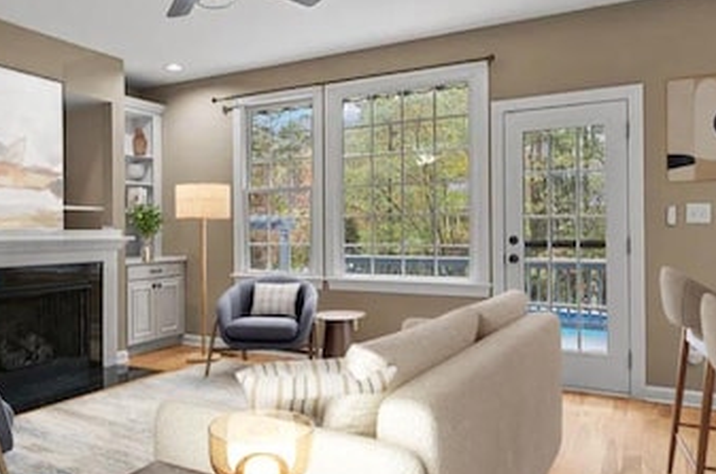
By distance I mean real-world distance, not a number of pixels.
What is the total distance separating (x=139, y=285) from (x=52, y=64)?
2053 millimetres

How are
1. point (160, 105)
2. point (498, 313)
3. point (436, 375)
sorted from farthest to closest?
point (160, 105), point (498, 313), point (436, 375)

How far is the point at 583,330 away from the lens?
4591mm

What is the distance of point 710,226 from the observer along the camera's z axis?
427cm

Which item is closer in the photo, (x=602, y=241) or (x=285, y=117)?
(x=602, y=241)

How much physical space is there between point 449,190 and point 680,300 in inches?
101

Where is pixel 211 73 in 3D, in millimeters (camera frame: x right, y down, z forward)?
(-1431, -1576, 5897)

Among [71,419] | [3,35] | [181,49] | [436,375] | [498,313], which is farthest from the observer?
[181,49]

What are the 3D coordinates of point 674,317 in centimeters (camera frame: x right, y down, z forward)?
(124, 32, 269)

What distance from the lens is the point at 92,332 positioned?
4.81m

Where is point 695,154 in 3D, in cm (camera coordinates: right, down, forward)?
(210, -52, 428)

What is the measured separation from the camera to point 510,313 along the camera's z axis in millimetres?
2801

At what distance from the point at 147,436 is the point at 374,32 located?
3.36m

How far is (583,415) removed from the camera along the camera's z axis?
3995mm

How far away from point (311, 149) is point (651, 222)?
2707mm

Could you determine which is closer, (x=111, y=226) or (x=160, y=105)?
(x=111, y=226)

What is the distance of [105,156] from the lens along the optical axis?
17.2 feet

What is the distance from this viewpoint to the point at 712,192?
4261 mm

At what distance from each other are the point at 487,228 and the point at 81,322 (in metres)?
3.24

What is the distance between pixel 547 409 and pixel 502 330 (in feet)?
1.58

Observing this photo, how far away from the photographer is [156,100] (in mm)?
6280

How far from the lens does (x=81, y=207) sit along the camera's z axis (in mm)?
5141
